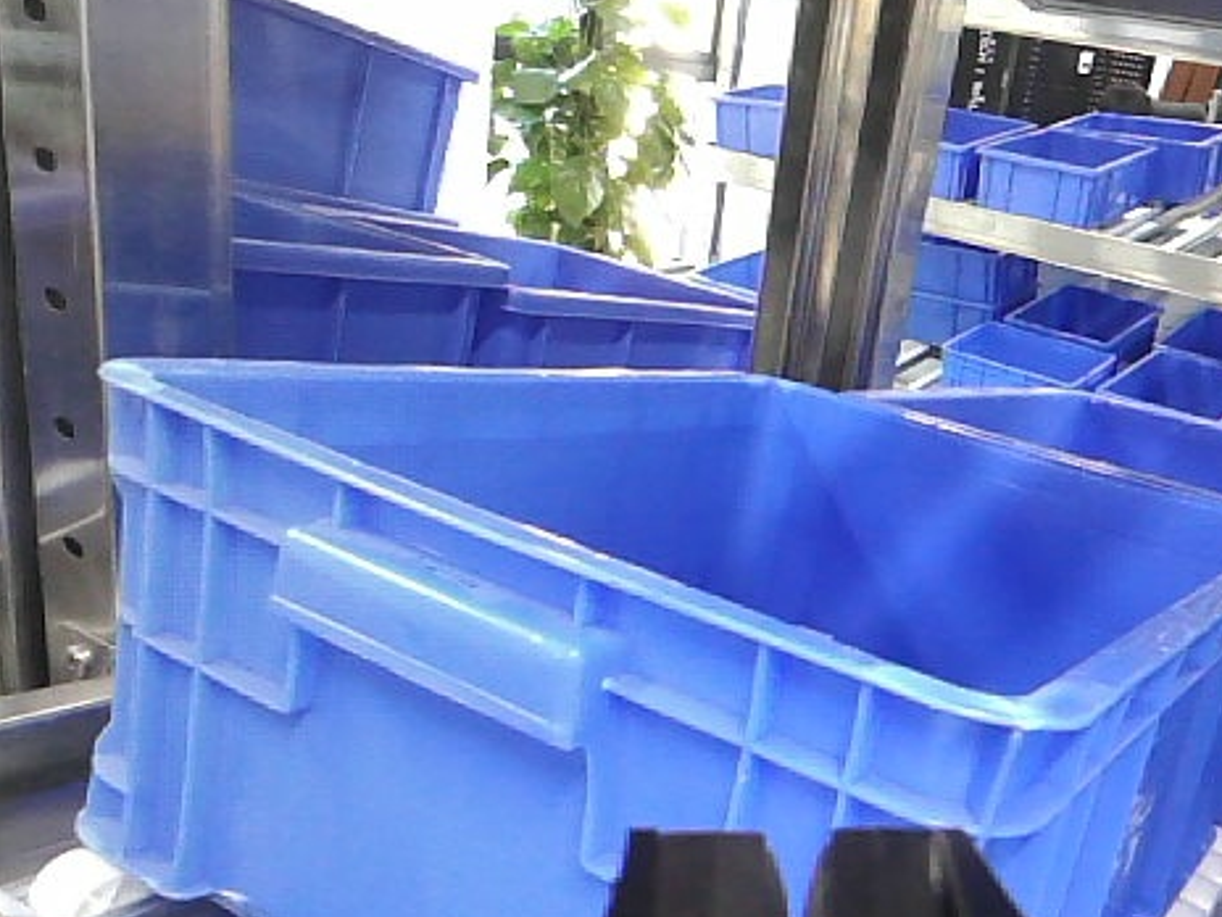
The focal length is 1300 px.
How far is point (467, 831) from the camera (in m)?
0.365
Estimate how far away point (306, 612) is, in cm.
35.4
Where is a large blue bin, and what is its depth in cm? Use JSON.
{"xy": [464, 628], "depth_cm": 33.0}
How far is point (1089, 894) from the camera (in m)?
0.402
